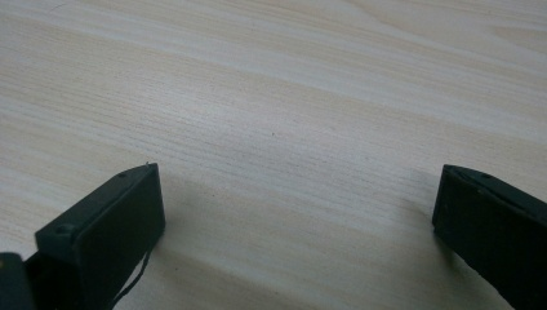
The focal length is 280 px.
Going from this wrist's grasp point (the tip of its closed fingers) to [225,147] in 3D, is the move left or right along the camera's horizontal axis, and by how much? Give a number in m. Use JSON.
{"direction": "left", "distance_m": 0.028}

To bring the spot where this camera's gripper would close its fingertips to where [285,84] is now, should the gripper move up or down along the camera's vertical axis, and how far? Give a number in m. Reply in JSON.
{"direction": "up", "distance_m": 0.038}

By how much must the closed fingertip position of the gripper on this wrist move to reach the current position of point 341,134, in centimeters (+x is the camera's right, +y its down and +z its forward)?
(1.9, -1.5, 0.2)

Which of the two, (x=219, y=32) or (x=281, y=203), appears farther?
(x=219, y=32)

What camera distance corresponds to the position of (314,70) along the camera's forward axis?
0.130m

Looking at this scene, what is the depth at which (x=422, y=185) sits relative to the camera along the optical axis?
10.4 cm

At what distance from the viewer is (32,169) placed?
0.107 metres

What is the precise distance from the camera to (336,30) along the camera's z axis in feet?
0.469

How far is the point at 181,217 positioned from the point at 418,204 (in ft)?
0.278

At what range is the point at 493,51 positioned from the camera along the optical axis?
0.446ft

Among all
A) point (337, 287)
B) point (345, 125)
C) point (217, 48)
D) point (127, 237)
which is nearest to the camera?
point (127, 237)

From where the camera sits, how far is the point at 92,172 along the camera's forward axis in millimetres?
106

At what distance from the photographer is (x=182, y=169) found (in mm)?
107

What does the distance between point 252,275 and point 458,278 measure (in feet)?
0.218

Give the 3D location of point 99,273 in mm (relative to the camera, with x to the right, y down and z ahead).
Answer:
(-34, 23, 54)

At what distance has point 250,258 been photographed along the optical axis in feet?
0.303

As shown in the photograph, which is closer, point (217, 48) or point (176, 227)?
point (176, 227)

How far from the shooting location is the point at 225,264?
0.092 meters

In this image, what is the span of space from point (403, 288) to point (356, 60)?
9.8 cm

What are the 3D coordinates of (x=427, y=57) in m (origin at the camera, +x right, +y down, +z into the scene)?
(0.074, -0.047, 0.134)

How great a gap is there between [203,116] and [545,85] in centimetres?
15.3

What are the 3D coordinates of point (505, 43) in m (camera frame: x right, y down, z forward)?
(0.115, -0.055, 0.139)

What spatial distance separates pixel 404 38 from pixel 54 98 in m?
0.167

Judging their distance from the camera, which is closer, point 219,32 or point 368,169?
point 368,169

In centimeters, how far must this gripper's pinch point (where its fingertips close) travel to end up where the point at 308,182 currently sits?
1.0

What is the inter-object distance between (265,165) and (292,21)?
84 mm

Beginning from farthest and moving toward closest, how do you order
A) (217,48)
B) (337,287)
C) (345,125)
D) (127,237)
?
(217,48)
(345,125)
(337,287)
(127,237)
